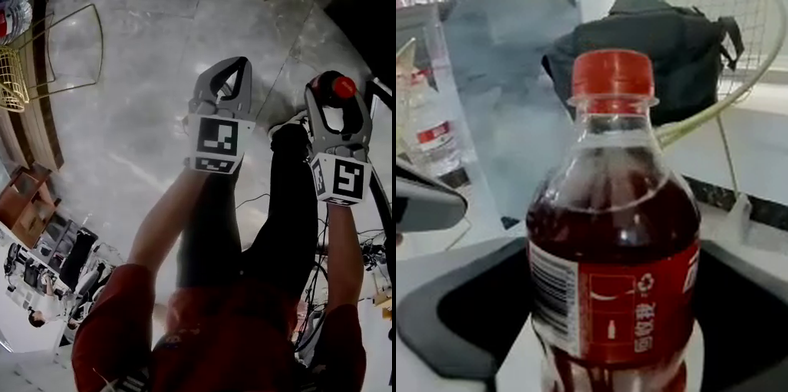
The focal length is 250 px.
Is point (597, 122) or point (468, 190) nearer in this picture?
point (597, 122)

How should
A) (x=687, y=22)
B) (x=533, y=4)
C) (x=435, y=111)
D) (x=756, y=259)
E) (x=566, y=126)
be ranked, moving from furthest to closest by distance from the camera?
(x=435, y=111) → (x=566, y=126) → (x=533, y=4) → (x=687, y=22) → (x=756, y=259)

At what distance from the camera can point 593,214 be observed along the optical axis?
0.276 ft

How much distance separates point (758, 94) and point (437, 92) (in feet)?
4.666

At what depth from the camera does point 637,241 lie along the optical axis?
8.2 centimetres

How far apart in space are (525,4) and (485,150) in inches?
20.72

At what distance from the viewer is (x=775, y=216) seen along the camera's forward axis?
693 millimetres

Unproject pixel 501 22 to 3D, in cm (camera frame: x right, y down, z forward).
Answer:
(-31.1, -54.1, 66.7)

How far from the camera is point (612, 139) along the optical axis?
0.092 metres

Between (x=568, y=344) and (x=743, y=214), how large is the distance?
750 millimetres

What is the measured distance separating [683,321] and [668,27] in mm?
465

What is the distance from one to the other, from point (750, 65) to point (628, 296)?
2.886ft

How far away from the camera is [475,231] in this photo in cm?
103.0

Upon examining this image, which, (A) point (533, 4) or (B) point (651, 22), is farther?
(A) point (533, 4)

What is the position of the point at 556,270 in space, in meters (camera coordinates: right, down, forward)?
(-0.012, 0.026, 0.090)

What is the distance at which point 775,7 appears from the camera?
1.603ft

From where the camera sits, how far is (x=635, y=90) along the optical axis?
0.288 feet

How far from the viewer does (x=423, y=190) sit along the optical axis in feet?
0.552

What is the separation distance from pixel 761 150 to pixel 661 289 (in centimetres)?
71.4

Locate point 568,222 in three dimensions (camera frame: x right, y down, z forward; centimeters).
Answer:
(-0.8, 0.9, 8.7)

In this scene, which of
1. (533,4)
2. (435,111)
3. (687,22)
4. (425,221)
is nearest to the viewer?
(425,221)

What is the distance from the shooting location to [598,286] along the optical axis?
8.5 cm

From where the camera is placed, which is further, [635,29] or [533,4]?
[533,4]
